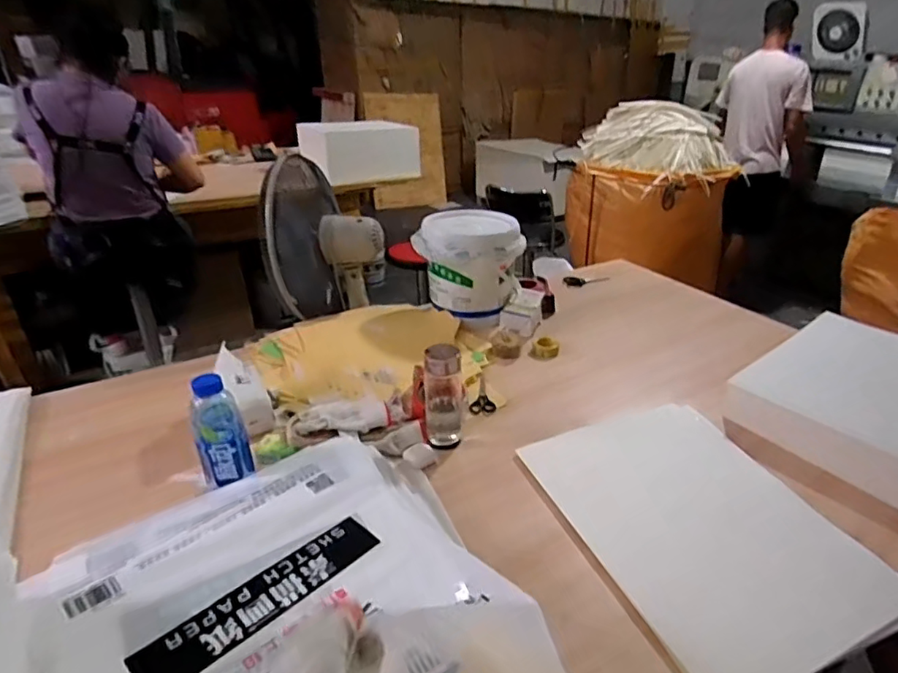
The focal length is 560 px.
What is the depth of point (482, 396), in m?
1.155
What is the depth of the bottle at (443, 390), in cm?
97.7
